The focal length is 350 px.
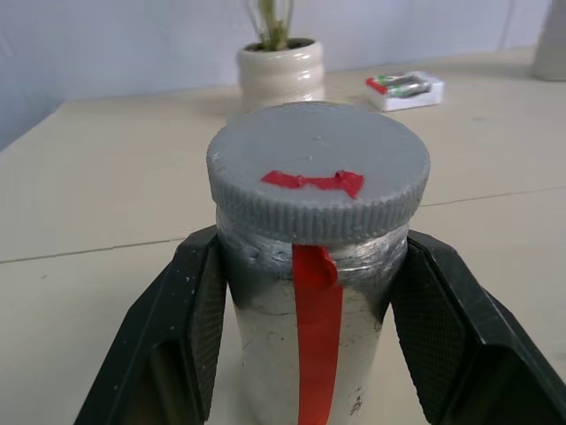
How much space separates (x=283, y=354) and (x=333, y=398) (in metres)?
0.021

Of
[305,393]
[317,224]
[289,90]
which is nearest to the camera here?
[317,224]

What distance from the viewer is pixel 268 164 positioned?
2.72 inches

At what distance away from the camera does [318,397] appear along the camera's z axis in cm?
8.6

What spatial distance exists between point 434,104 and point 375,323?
350 mm

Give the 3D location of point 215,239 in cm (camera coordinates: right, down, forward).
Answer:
(-1.6, 0.6, 8.3)

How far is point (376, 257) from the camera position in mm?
68

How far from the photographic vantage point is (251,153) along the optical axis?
7.3 cm

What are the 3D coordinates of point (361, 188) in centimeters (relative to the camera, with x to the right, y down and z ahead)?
(1.4, -0.5, 6.3)

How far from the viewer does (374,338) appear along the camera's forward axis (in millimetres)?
85

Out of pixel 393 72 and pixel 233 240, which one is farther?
pixel 393 72

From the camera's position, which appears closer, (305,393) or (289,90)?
(305,393)

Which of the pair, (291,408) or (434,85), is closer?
(291,408)

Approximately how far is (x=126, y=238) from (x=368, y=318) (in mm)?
176

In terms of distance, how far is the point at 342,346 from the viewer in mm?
77

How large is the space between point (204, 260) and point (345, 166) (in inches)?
1.37

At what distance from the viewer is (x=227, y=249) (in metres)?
0.077

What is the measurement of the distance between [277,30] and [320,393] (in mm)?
410

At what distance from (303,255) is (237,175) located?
0.019m

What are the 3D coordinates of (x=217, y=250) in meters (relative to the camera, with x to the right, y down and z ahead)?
(-0.015, 0.008, 0.082)

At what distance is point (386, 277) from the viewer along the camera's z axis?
7.3 centimetres

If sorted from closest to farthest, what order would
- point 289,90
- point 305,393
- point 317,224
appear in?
1. point 317,224
2. point 305,393
3. point 289,90

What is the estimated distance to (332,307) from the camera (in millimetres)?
70
